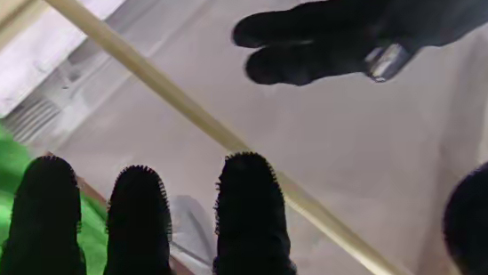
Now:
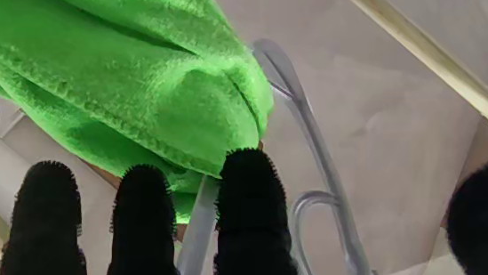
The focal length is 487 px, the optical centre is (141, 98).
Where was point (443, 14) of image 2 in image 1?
[383, 129]
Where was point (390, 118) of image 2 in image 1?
[335, 245]
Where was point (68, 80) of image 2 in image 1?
out of view
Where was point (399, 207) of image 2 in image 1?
out of view
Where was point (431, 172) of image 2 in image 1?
out of view
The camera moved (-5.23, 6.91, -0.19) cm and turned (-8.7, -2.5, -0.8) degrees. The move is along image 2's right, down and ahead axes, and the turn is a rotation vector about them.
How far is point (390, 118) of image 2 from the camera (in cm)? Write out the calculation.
In image 1: (335, 245)
Lens distortion: small
Corrected for the turn = (335, 245) rotated by (8.7, 2.5, 0.8) degrees = (351, 172)
Parallax in y = 172 - 118 = 54 px
Pixels from centre = 172 - 98 = 74 px
Depth = (focal length * move down - pixels from centre * move ahead) / parallax = (487 * 6.91 - 74 * (-0.19)) / 54 = (3365.17 - (-14.06)) / 54 = 3379.23 / 54 = 62.6 cm
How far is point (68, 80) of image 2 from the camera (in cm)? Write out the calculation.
In image 1: out of view, so can't triangulate
Depth ~ 19.8 cm
